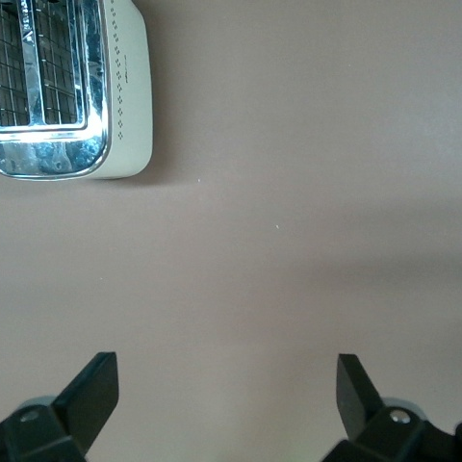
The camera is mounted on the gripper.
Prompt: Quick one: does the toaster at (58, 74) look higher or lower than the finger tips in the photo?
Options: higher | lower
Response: higher

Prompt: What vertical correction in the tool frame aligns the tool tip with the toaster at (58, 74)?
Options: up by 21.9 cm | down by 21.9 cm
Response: up by 21.9 cm

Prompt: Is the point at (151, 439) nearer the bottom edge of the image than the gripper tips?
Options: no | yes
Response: yes

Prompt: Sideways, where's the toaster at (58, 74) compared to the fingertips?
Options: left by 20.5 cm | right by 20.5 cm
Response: left by 20.5 cm

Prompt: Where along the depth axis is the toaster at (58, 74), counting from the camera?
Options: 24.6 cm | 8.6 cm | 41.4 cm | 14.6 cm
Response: 41.4 cm

